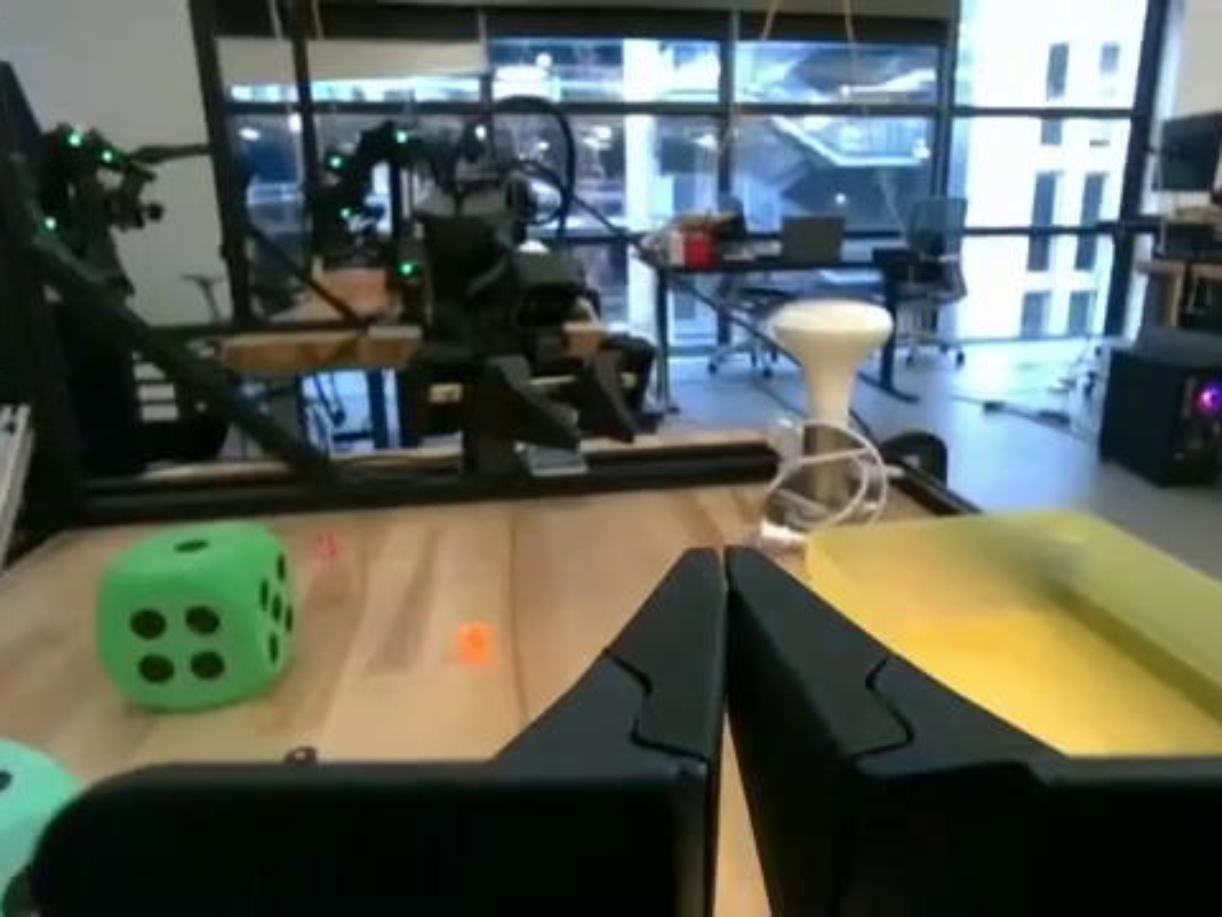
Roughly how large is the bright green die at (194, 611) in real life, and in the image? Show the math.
True size ≈ 10.0 cm
Endpoints: (182, 527), (208, 706)
Size in the image = sqrt((208 - 182)^2 + (706 - 527)^2) = 181 px
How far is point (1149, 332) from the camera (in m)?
3.65
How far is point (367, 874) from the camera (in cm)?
3.7
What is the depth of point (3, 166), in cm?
61.6
